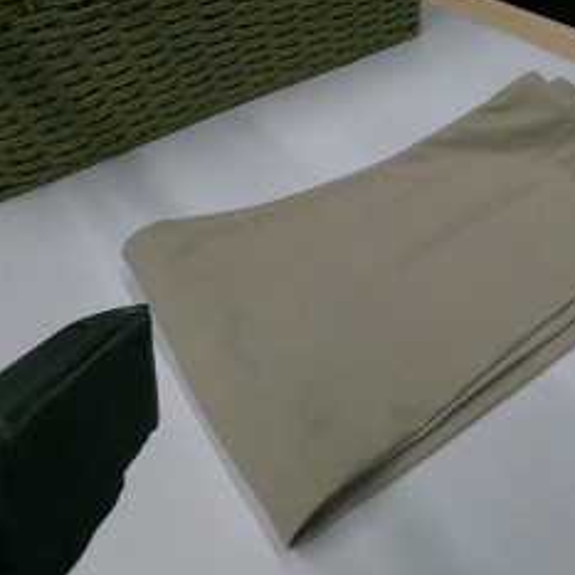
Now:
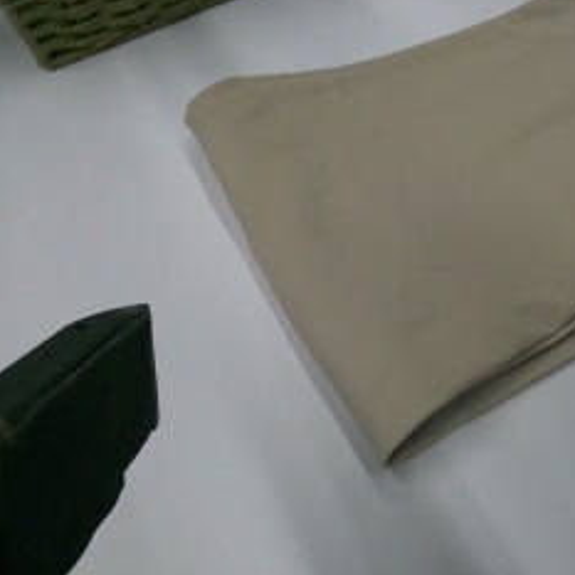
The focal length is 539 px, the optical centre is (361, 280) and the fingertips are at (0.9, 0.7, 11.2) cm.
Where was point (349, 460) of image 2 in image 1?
[261, 546]
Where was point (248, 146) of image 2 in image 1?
[177, 279]
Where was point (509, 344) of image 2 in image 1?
[387, 439]
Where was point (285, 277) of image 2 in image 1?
[208, 393]
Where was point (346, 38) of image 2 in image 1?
[261, 174]
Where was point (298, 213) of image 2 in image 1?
[219, 337]
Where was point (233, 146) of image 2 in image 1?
[164, 279]
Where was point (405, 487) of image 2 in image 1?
[309, 564]
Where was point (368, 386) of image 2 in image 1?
[275, 483]
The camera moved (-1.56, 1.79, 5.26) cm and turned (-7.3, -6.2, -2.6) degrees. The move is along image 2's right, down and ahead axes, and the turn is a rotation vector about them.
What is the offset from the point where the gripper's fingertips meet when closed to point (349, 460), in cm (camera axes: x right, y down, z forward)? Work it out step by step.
Same point in image 1: (261, 546)
Lens distortion: small
With the camera's turn undone = (261, 546) rotated by (7.3, 6.2, 2.6) degrees = (314, 459)
Shift in x = 314 - 349 = -35 px
Pixels from centre = 314 - 361 = -47 px
Depth = (focal length * move right - pixels from centre * move ahead) / shift = (539 * (-1.56) - (-47) * 5.26) / (-35) = (-840.84 - (-247.22)) / (-35) = -593.62 / (-35) = 17.0 cm
Right of the camera = (x - centre x) * depth / focal length = (349 - 361) * 17.0 / 539 = -0.4 cm
Down from the camera = (y - centre y) * depth / focal length = (460 - 280) * 17.0 / 539 = 5.7 cm
Offset = (right, down, depth) - fingertips = (-0.4, 5.7, 17.0) - (0.9, 0.7, 11.2) = (-1.3, 5.0, 5.8) cm
Between the fingers? no
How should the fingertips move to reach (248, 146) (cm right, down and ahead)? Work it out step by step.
Same point in image 1: (177, 279)
Lens distortion: small
With the camera's turn undone = (177, 279) rotated by (7.3, 6.2, 2.6) degrees = (240, 204)
Shift in y = 204 - 146 = 58 px
Pixels from centre = 204 - 280 = -76 px
Depth = (focal length * move down - pixels from centre * move ahead) / shift = (539 * 1.79 - (-76) * 5.26) / 58 = (964.81 - (-399.76)) / 58 = 1364.57 / 58 = 23.5 cm
Right of the camera = (x - centre x) * depth / focal length = (248 - 361) * 23.5 / 539 = -4.9 cm
Down from the camera = (y - centre y) * depth / focal length = (146 - 280) * 23.5 / 539 = -5.8 cm
Offset = (right, down, depth) - fingertips = (-4.9, -5.8, 23.5) - (0.9, 0.7, 11.2) = (-5.8, -6.5, 12.3) cm
Between the fingers? no
